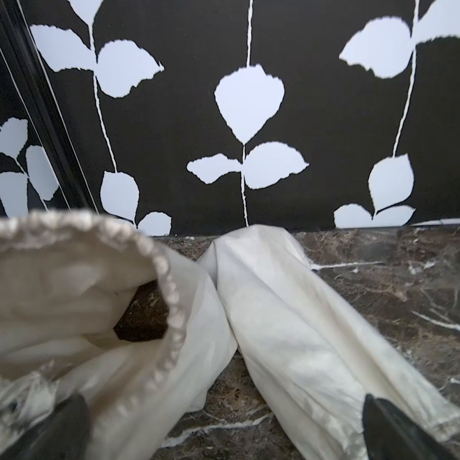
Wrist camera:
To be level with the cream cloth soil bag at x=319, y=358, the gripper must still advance 11.0 cm.
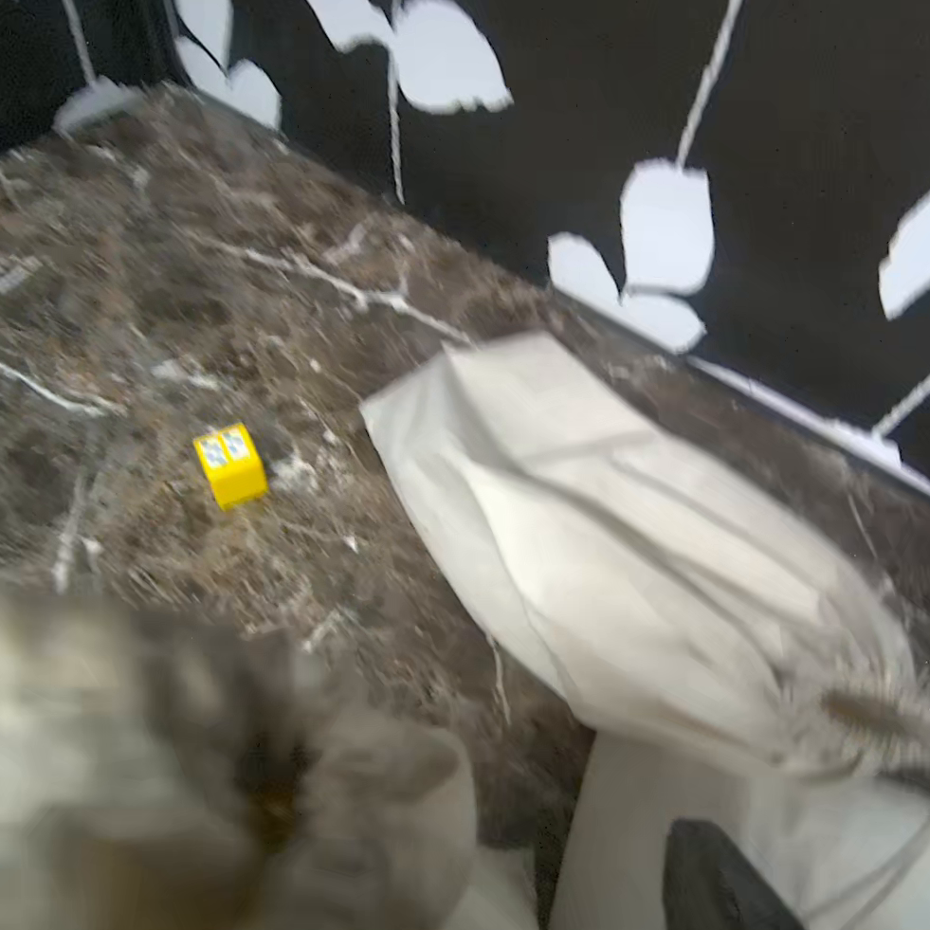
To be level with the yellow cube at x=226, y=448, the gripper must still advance 27.0 cm.
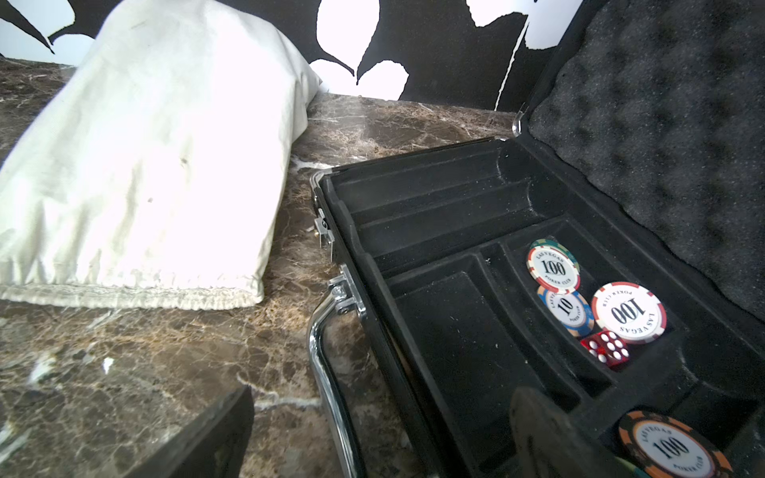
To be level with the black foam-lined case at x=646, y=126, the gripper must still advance 14.9 cm.
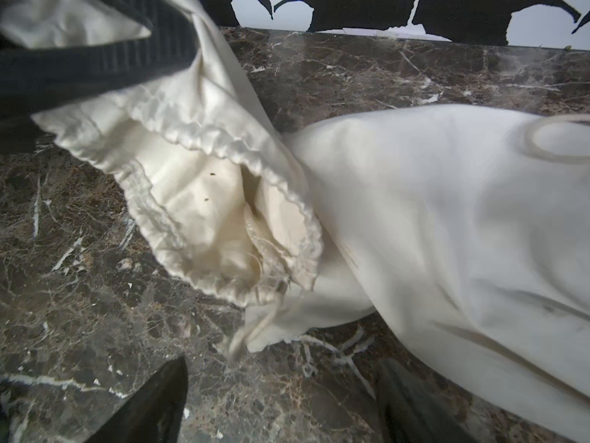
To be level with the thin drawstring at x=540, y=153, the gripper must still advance 6.2 cm.
